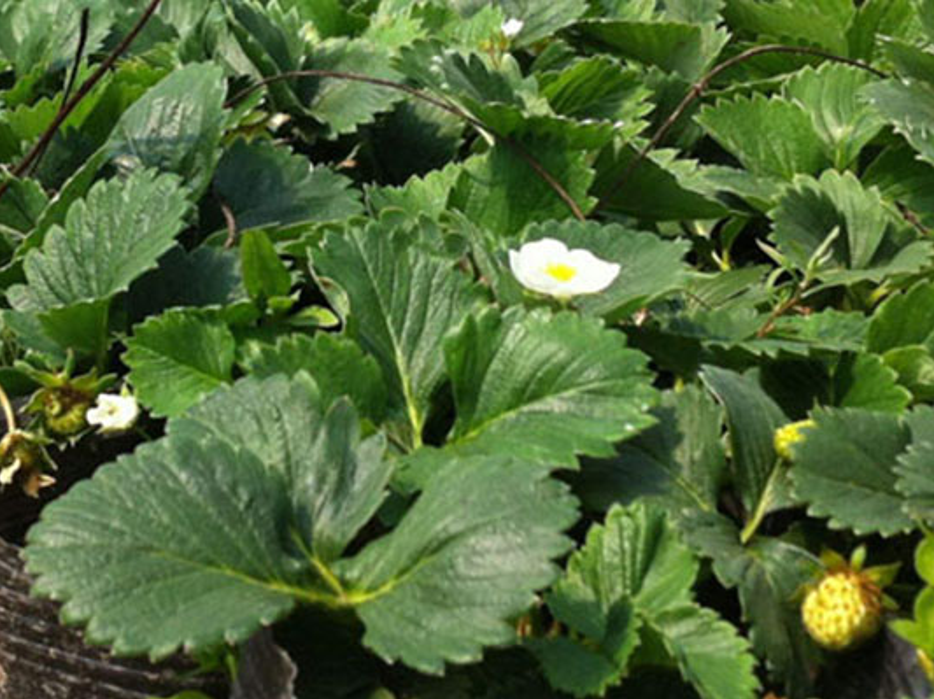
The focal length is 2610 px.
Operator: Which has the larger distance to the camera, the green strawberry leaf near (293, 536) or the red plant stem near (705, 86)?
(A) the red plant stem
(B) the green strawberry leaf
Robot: A
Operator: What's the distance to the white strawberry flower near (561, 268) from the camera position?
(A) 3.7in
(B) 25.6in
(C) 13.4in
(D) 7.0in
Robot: B
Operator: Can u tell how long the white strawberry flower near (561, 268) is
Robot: 1.1in.
